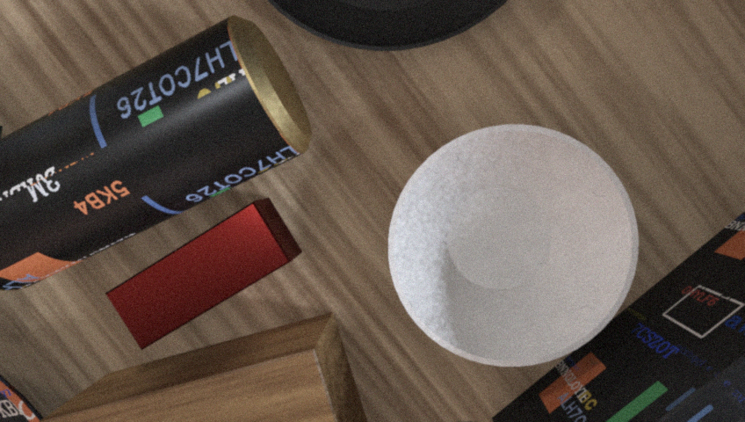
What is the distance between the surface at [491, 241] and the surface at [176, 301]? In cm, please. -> 13 cm
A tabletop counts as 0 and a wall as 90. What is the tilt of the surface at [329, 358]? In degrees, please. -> 90 deg
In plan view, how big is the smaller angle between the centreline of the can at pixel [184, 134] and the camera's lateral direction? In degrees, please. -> 25 deg
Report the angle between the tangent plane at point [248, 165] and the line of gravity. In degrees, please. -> 27 deg
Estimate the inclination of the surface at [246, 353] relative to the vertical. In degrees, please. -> 0 deg
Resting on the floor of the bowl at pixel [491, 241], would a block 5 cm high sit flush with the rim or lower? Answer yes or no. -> no
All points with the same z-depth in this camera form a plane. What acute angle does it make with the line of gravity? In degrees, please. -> 83 deg
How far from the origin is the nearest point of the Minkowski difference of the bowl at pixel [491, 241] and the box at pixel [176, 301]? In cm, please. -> 4 cm
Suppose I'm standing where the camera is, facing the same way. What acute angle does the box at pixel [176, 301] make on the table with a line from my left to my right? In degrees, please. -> 31 deg
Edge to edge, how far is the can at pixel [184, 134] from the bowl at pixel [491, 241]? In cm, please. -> 4 cm
